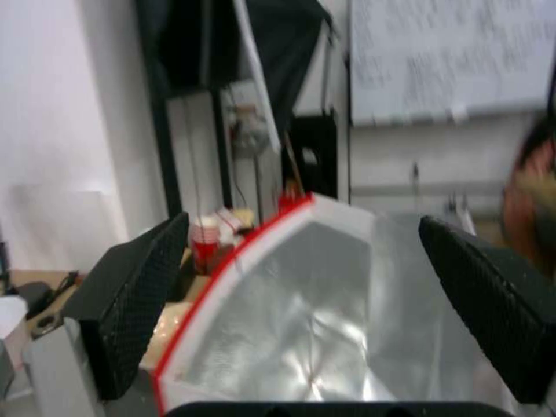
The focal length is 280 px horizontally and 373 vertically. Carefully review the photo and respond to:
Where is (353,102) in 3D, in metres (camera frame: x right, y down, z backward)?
(0.603, -0.643, -2.220)

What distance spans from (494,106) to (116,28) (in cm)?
249.5

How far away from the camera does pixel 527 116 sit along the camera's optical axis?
2299 millimetres

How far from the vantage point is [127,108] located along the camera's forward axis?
81.3 cm

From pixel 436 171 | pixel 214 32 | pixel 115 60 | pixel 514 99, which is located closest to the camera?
pixel 115 60

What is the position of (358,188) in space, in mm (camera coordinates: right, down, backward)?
(779, -158, -2694)

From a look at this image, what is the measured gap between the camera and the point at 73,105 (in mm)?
723

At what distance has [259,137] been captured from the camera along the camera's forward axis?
1995 mm

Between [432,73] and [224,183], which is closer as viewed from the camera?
[224,183]

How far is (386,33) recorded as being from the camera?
2050 millimetres

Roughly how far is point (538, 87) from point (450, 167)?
28.02 inches

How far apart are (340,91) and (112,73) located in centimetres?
192.3

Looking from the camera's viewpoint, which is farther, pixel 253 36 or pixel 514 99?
pixel 514 99

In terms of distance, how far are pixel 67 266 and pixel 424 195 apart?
2.678m

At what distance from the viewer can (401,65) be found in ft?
6.882

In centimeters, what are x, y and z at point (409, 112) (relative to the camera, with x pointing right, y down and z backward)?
(103.9, -57.7, -219.2)

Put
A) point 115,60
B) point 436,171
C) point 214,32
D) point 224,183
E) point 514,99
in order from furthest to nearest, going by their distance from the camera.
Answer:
point 436,171 → point 514,99 → point 224,183 → point 214,32 → point 115,60

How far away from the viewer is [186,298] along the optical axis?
2.559ft

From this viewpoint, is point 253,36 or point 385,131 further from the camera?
point 385,131

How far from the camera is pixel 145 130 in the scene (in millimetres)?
879

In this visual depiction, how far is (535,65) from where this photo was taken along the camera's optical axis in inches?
78.50

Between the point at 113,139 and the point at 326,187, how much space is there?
2129 millimetres

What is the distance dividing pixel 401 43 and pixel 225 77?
157.3 centimetres
